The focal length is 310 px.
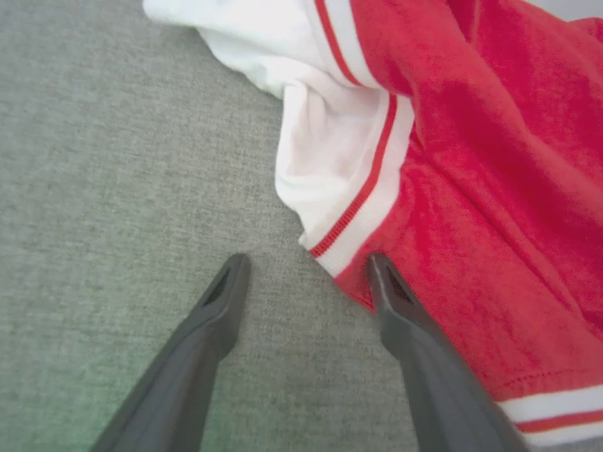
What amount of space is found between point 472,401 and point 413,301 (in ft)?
0.101

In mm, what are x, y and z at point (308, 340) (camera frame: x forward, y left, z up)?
(98, -2, -37)

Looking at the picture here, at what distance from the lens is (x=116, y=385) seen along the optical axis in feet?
0.275

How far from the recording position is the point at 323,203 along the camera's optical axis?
0.355ft

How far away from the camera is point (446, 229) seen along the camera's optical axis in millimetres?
112

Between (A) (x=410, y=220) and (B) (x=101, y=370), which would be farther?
(A) (x=410, y=220)

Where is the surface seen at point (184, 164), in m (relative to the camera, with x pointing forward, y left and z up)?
(0.110, 0.040, 0.021)

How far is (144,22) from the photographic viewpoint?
0.430 ft

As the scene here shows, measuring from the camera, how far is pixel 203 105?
4.76 inches

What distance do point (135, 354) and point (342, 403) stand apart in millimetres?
63

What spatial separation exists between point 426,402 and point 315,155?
87 millimetres

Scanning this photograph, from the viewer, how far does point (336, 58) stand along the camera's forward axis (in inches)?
4.29

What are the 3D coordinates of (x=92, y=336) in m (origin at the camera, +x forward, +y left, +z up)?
(0.086, 0.058, -0.031)

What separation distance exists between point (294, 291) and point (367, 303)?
1.00 inches

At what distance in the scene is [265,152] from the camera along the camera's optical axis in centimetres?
11.9

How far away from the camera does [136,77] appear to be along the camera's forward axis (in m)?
0.119

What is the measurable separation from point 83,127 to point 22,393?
82 millimetres

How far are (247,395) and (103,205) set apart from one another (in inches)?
2.88

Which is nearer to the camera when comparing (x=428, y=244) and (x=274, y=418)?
(x=274, y=418)

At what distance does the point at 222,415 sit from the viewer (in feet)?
0.284

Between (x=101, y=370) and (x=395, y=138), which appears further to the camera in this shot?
(x=395, y=138)
